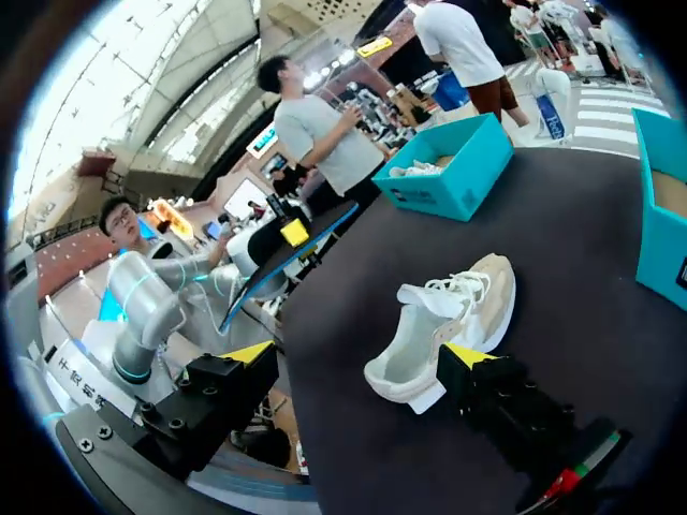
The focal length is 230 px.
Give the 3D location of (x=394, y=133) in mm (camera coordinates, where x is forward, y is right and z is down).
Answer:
(4057, 739, -2683)

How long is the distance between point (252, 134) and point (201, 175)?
2.260m

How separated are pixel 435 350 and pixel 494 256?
0.589 ft

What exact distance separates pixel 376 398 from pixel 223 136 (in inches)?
312.88

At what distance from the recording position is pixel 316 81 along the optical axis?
4948mm

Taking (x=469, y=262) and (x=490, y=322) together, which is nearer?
(x=490, y=322)

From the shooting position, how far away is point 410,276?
524 mm

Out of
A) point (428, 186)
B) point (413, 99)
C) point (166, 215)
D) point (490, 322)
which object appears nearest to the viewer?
point (490, 322)

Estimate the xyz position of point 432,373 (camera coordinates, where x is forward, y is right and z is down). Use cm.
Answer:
(25.8, 9.6, 14.3)

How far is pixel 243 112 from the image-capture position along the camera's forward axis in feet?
16.940

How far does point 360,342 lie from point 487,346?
299mm

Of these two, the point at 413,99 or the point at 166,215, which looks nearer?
the point at 166,215

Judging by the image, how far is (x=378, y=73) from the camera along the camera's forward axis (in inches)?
181.63

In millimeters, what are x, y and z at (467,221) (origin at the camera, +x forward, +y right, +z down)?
(491, 261, -102)

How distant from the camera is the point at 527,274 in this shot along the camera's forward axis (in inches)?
11.98

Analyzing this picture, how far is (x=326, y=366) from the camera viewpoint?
1.718 ft

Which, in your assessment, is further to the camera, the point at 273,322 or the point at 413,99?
the point at 413,99

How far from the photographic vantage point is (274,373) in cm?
10.3

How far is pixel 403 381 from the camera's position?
0.301 m

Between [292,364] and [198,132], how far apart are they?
23.730 ft

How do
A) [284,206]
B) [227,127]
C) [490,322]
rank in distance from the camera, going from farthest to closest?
[227,127] → [284,206] → [490,322]

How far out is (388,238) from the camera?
71.2cm

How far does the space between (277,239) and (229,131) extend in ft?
25.258
